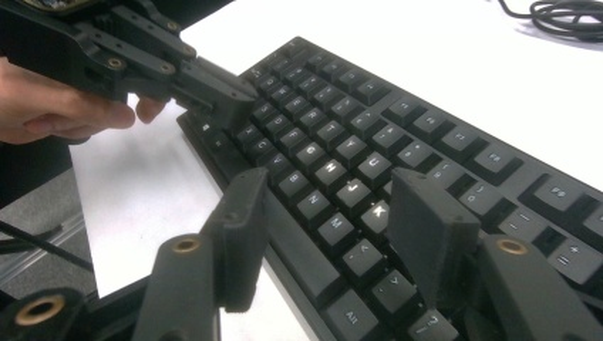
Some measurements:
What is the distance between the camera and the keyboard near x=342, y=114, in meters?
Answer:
Estimated at 0.192 meters.
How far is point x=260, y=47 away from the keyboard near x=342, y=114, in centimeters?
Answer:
About 16.3 centimeters, straight-line.
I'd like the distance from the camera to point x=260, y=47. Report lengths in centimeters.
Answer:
The depth is 31.2 centimeters.
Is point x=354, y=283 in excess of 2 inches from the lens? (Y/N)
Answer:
Y
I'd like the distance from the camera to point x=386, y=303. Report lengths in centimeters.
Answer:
Point x=386, y=303 sits about 12.3 centimeters away.
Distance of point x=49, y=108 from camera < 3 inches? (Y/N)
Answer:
N
